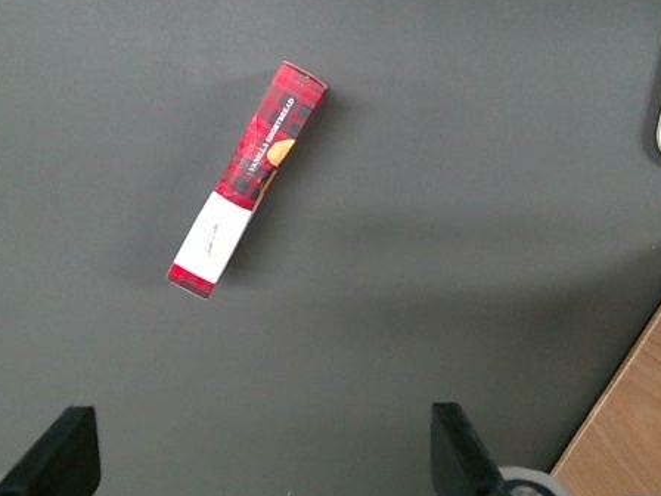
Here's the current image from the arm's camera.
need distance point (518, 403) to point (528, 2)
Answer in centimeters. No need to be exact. About 41 cm apart.
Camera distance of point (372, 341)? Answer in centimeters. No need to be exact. That's 60 cm.
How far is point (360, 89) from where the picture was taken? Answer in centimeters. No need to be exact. Roughly 52 cm.
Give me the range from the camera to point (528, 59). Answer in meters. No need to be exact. Close to 0.52 m.
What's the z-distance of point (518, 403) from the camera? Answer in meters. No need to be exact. It's 0.64 m away.
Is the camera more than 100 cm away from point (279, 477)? Nope
